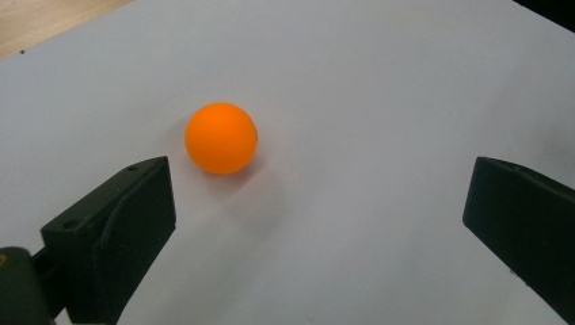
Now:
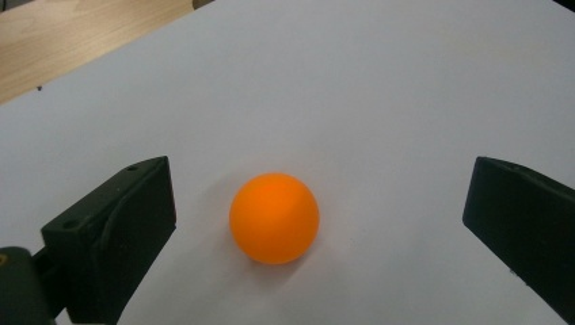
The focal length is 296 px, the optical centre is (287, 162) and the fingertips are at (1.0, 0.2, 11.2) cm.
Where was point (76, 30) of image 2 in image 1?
[52, 9]
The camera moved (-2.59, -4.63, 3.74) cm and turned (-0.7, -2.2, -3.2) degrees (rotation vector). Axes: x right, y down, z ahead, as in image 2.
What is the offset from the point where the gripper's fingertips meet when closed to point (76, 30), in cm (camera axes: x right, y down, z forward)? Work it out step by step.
Match in image 1: (52, 9)
Lens distortion: small
With the camera's turn undone = (52, 9) rotated by (0.7, 2.2, 3.2) degrees = (77, -3)
Disparity in y = -3 − 30 = -33 px
Pixels from centre = -3 − 162 = -165 px
Depth = (focal length × move down − pixels from centre × move ahead) / disparity = (296 × (-4.63) − (-165) × 3.74) / (-33) = (-1370.48 − (-617.1)) / (-33) = -753.38 / (-33) = 22.8 cm
Right of the camera ≈ -16.5 cm
Down from the camera ≈ -10.4 cm
From the fingertips = (right, down, depth) − fingertips = (-16.5, -10.4, 22.8) − (1.0, 0.2, 11.2) = (-17.5, -10.6, 11.6) cm
Would closing now pinch that exact spot? no
